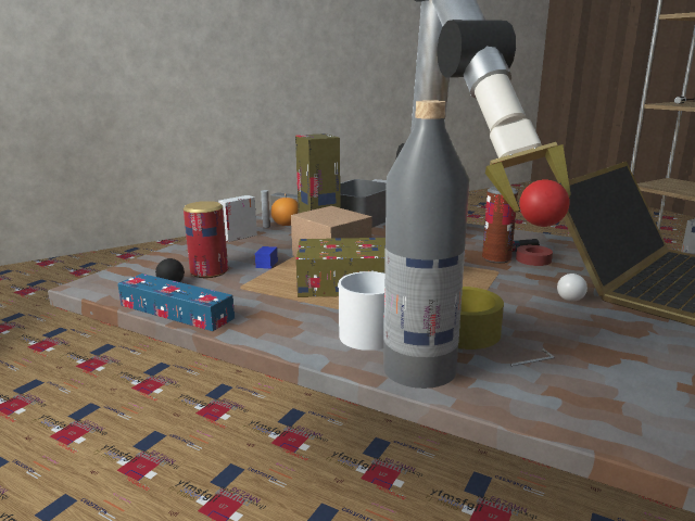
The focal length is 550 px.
Depth to the bottle located at [425, 254], please. (Unit: centimeters) Digits only.
58
Give me the range from the camera to the ball located at [171, 269]. (Unit: centimeters) Digits only.
90
Which is more close to camera, the box located at [239, 217] or the surface at [199, 478]?
box located at [239, 217]
Looking at this photo, what's the depth of the surface at [86, 490], in centimeters? Digits only.
131
